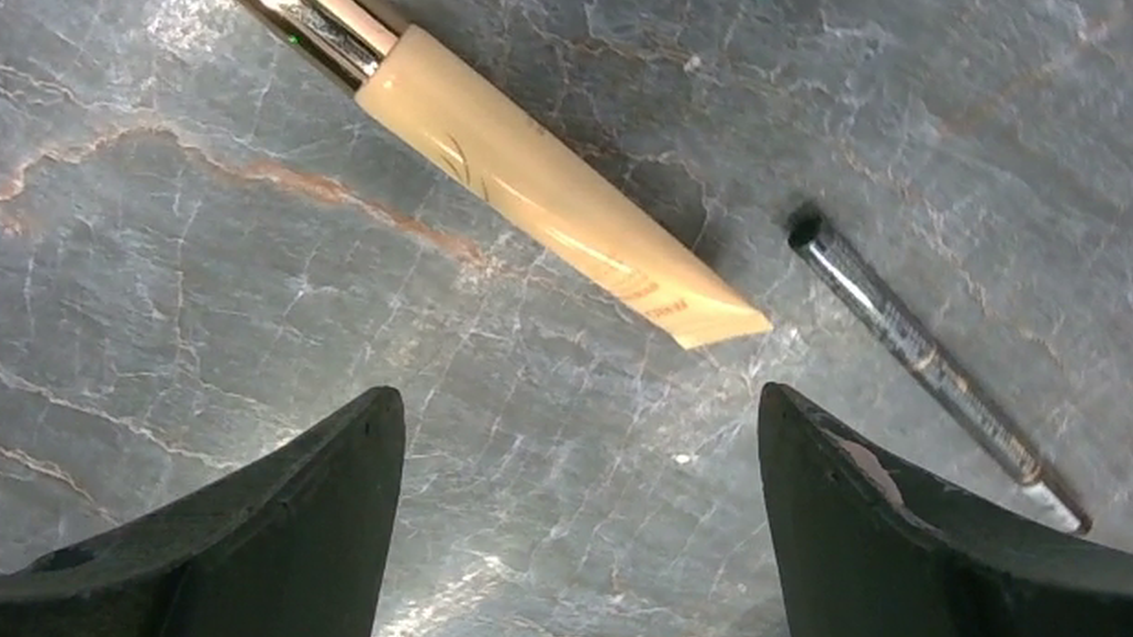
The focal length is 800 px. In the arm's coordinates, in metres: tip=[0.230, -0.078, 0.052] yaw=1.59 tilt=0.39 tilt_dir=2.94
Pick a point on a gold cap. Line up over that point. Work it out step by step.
Gold cap: pixel (313, 2)
Spot straight below the gripper: (561, 295)
Offset right in the picture ≈ -0.043 m
Offset up in the picture ≈ 0.069 m
Picture right, in the arm's axes = (cos(yaw), sin(yaw)) = (cos(1.59), sin(1.59)) = (-0.019, 1.000)
Picture up, in the arm's axes = (-sin(yaw), cos(yaw)) = (-1.000, -0.019)
Move = offset right × picture right + offset up × picture up = -0.043 × (-0.019, 1.000) + 0.069 × (-1.000, -0.019) = (-0.068, -0.044) m
Target = tip + move = (0.230, -0.078) + (-0.068, -0.044) = (0.162, -0.122) m
Length of the move = √((-0.068)² + (-0.044)²) = 0.081 m
Already lined up (within 0.02 m)? 0.081 ≥ 0.02, so no
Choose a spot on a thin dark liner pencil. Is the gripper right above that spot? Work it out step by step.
Thin dark liner pencil: pixel (935, 369)
Spot straight below the gripper: (561, 295)
Offset right in the picture ≈ 0.093 m
Offset up in the picture ≈ -0.021 m
Picture right, in the arm's axes = (cos(yaw), sin(yaw)) = (cos(1.59), sin(1.59)) = (-0.019, 1.000)
Picture up, in the arm's axes = (-sin(yaw), cos(yaw)) = (-1.000, -0.019)
Move = offset right × picture right + offset up × picture up = 0.093 × (-0.019, 1.000) + (-0.021) × (-1.000, -0.019) = (0.019, 0.093) m
Target = tip + move = (0.230, -0.078) + (0.019, 0.093) = (0.249, 0.015) m
Length of the move = √(0.019² + 0.093²) = 0.095 m
Lined up (within 0.02 m)? 0.095 ≥ 0.02, so no
